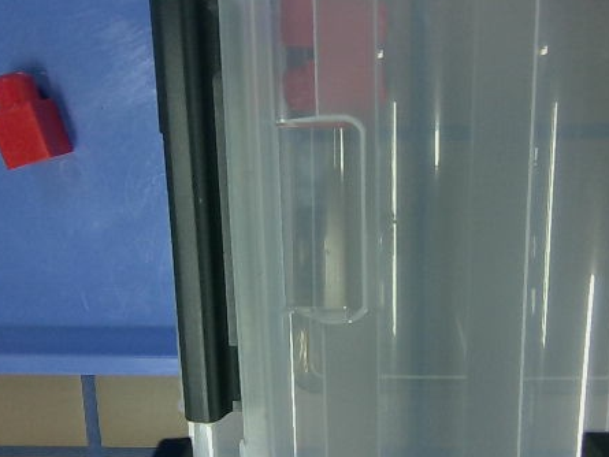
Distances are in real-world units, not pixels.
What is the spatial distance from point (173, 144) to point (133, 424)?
0.987ft

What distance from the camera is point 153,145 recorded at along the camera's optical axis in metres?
0.425

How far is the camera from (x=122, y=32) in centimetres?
41.0

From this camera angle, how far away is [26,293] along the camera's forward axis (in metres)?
0.457

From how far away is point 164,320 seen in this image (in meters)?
0.452

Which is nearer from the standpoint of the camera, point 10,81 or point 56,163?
point 10,81

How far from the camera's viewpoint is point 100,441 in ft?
1.583

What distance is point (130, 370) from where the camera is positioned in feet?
1.431

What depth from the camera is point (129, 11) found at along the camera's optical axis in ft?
1.334

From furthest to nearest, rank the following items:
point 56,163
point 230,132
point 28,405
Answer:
point 28,405 > point 56,163 > point 230,132

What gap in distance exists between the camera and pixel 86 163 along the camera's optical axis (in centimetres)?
43.2

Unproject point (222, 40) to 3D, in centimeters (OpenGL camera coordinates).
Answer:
(-3.1, 7.1, -24.1)

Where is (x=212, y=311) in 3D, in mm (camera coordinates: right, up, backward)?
(-37, -34, -263)

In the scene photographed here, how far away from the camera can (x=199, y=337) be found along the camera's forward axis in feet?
0.867

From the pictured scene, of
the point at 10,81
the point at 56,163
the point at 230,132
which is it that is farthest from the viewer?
the point at 56,163

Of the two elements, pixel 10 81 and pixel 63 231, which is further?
pixel 63 231

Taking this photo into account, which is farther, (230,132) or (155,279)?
(155,279)

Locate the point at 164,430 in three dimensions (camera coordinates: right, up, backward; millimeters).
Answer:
(-103, -149, -476)

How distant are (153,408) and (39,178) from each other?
0.183 metres

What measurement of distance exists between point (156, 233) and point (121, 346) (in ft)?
0.269

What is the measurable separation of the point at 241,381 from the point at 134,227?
199mm

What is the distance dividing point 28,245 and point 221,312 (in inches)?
9.58
